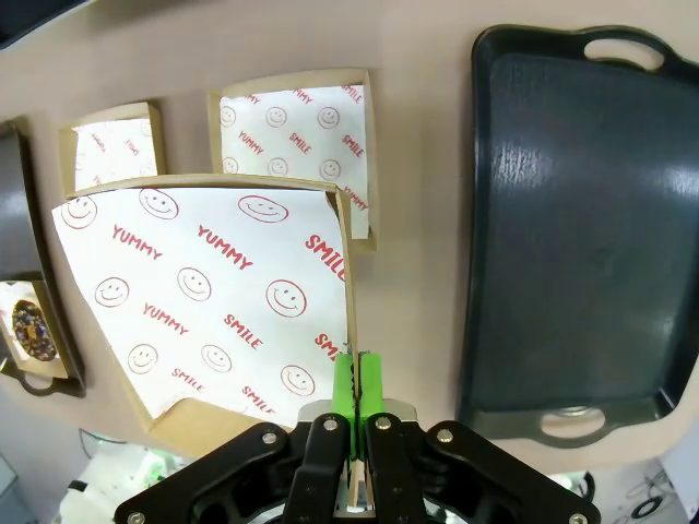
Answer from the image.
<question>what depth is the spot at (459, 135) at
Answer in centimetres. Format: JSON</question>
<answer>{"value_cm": 30.3}</answer>
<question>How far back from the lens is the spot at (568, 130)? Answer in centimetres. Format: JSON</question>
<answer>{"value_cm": 28.1}</answer>
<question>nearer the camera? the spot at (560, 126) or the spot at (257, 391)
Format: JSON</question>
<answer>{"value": "spot at (257, 391)"}</answer>
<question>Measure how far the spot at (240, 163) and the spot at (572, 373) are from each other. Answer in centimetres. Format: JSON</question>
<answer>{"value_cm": 39.0}</answer>
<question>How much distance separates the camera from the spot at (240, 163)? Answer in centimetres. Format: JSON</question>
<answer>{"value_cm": 32.8}</answer>
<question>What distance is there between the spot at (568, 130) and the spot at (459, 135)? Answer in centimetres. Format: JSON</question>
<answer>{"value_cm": 9.5}</answer>
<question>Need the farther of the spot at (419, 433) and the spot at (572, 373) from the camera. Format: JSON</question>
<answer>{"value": "spot at (572, 373)"}</answer>
